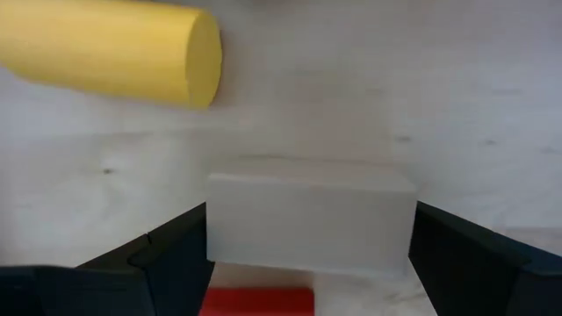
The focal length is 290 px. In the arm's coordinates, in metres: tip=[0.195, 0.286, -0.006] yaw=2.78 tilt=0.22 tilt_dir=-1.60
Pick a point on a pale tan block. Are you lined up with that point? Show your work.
Pale tan block: pixel (308, 218)
Where the gripper would land: (310, 210)
Gap right in the picture ≈ -0.001 m
Gap up in the picture ≈ 0.006 m (measured in the arm's xy plane; from this camera angle, the point appears below the landing spot)
Picture right, in the arm's axes = (cos(yaw), sin(yaw)) = (cos(2.78), sin(2.78)) = (-0.935, 0.354)
Picture up, in the arm's axes = (-sin(yaw), cos(yaw)) = (-0.354, -0.935)
Move = gap right · picture right + gap up · picture up = -0.001 · (-0.935, 0.354) + 0.006 · (-0.354, -0.935) = (-0.001, -0.006) m
Goal = tip + move = (0.195, 0.286) + (-0.001, -0.006) = (0.194, 0.280) m
Distance to move = √((-0.001)² + (-0.006)²) = 0.006 m
Lined up (within 0.02 m)? 0.006 < 0.02, so yes
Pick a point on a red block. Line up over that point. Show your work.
Red block: pixel (256, 301)
Where the gripper would land: (310, 210)
Gap right in the picture ≈ -0.022 m
Gap up in the picture ≈ -0.043 m
Picture right, in the arm's axes = (cos(yaw), sin(yaw)) = (cos(2.78), sin(2.78)) = (-0.935, 0.354)
Picture up, in the arm's axes = (-sin(yaw), cos(yaw)) = (-0.354, -0.935)
Move = gap right · picture right + gap up · picture up = -0.022 · (-0.935, 0.354) + (-0.043) · (-0.354, -0.935) = (0.036, 0.032) m
Goal = tip + move = (0.195, 0.286) + (0.036, 0.032) = (0.231, 0.318) m
Distance to move = √(0.036² + 0.032²) = 0.048 m
Lined up before the move (within 0.02 m)? 0.048 ≥ 0.02, so no
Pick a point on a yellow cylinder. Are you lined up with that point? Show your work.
Yellow cylinder: pixel (114, 48)
Where the gripper would land: (310, 210)
Gap right in the picture ≈ -0.057 m
Gap up in the picture ≈ 0.054 m
Picture right, in the arm's axes = (cos(yaw), sin(yaw)) = (cos(2.78), sin(2.78)) = (-0.935, 0.354)
Picture up, in the arm's axes = (-sin(yaw), cos(yaw)) = (-0.354, -0.935)
Move = gap right · picture right + gap up · picture up = -0.057 · (-0.935, 0.354) + 0.054 · (-0.354, -0.935) = (0.034, -0.071) m
Goal = tip + move = (0.195, 0.286) + (0.034, -0.071) = (0.229, 0.215) m
Distance to move = √(0.034² + (-0.071)²) = 0.079 m
Lined up (within 0.02 m)? 0.079 ≥ 0.02, so no
